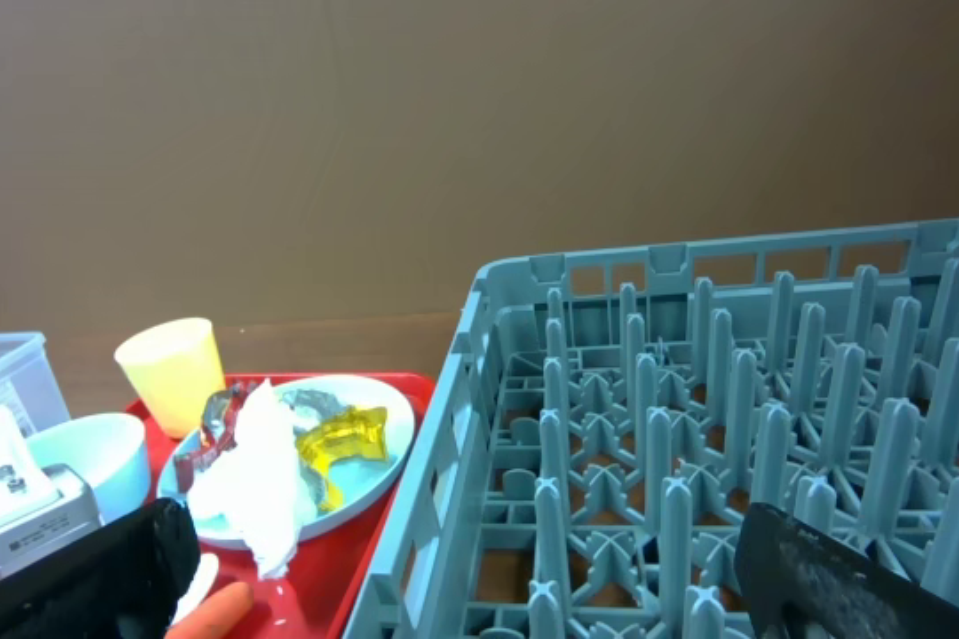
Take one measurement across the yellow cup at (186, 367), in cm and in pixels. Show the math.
Physical size ≈ 6.9 cm
Edge pixels: (140, 398), (216, 349)
Size in the image = sqrt((216 - 140)^2 + (398 - 349)^2) = 90 px
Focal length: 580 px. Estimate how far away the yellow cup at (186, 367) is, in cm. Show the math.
Depth = focal length * physical size / size in the image = 580 * 6.9 / 90 = 44.5 cm
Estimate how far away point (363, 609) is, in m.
0.196
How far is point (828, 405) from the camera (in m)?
0.333
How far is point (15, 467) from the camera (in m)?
0.233
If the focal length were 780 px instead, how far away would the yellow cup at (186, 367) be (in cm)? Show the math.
Depth = focal length * physical size / size in the image = 780 * 6.9 / 90 = 59.8 cm
